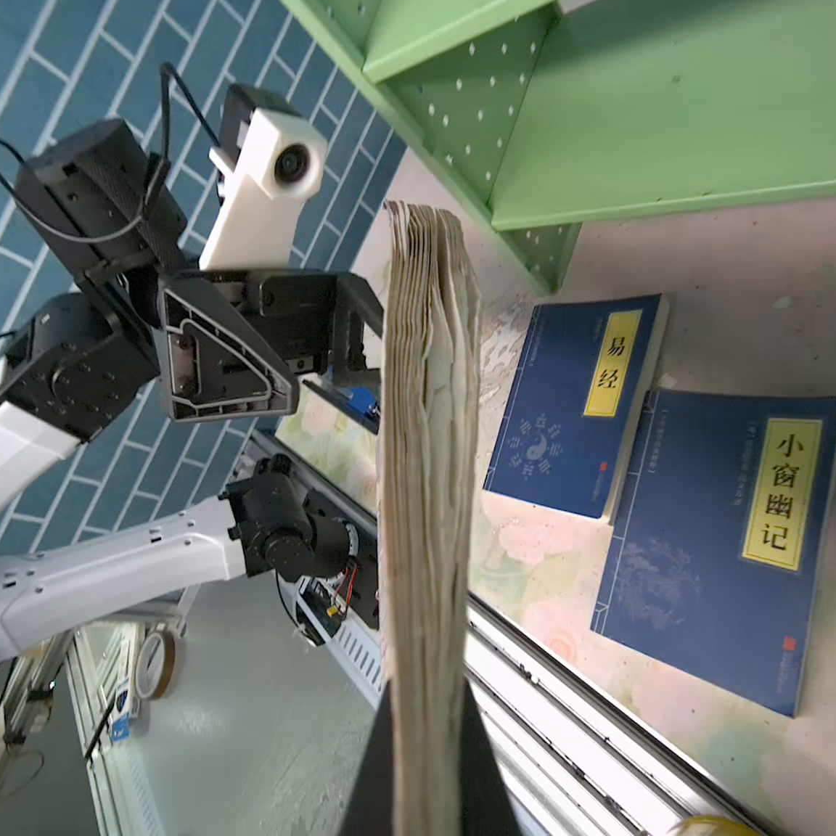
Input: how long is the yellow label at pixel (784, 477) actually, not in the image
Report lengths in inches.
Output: 3.6 inches
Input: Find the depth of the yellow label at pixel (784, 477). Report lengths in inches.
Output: 12.7 inches
